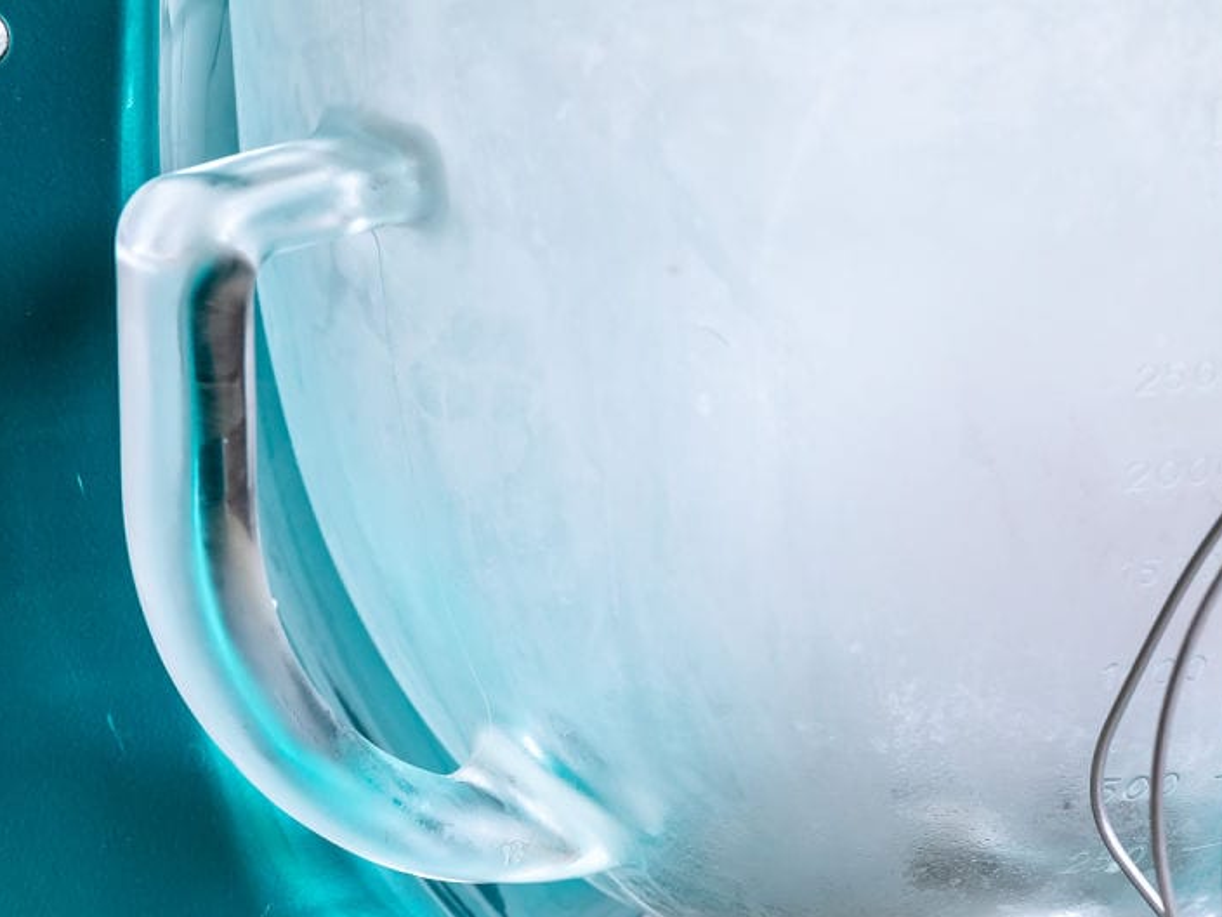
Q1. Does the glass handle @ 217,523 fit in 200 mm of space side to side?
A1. yes

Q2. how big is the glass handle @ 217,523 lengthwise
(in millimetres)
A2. 110

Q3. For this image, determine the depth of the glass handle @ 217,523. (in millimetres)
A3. 619

